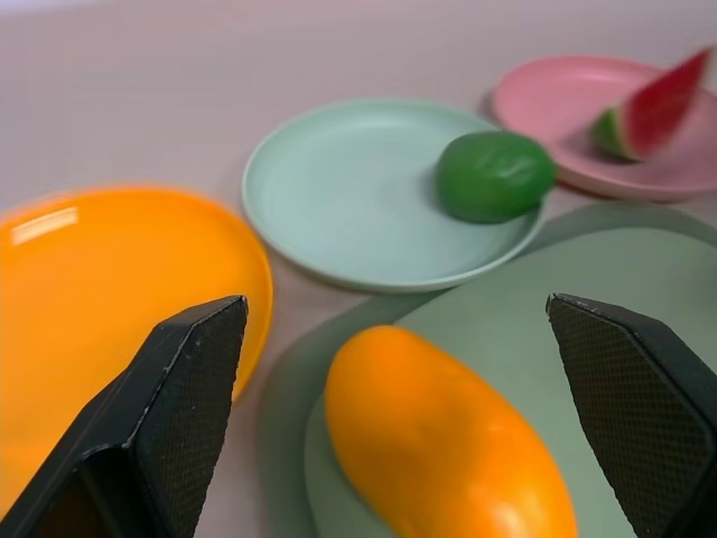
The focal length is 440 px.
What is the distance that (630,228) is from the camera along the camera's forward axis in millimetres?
288

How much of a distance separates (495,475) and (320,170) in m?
0.232

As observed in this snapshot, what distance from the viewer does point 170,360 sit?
0.066m

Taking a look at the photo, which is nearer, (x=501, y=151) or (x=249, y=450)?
(x=249, y=450)

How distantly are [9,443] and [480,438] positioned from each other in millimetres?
203

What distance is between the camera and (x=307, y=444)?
0.633ft

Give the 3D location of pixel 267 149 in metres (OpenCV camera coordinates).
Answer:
(-0.066, -0.089, 0.321)

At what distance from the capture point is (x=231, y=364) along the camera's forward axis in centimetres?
9.0

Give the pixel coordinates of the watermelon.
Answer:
(654, 105)

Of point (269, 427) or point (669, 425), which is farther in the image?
point (269, 427)

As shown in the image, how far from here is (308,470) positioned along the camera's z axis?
0.609 feet

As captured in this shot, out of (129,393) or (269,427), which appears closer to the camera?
(129,393)

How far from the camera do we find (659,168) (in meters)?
0.325

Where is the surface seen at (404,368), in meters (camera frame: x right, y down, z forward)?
(0.018, 0.037, 0.169)

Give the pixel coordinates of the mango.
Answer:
(449, 443)

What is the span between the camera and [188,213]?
276 mm

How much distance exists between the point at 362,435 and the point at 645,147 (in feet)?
0.999

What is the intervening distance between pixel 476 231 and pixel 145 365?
0.241 meters

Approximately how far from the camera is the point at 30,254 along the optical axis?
0.851 feet
